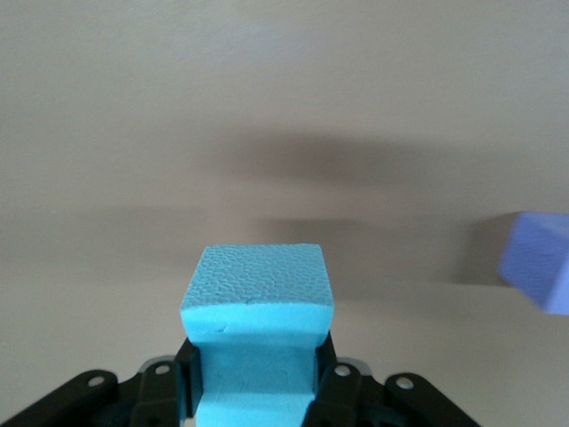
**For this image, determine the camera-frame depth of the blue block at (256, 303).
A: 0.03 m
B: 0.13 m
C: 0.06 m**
B

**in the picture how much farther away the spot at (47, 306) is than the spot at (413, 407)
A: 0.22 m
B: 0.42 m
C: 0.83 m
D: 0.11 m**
A

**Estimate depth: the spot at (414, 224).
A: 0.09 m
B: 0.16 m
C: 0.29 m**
C

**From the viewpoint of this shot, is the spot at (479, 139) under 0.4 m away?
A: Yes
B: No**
A

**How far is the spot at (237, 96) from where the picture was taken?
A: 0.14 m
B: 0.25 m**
B

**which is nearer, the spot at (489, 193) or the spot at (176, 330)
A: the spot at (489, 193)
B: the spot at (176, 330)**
A

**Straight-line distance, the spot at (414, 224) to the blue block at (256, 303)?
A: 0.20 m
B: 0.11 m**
A

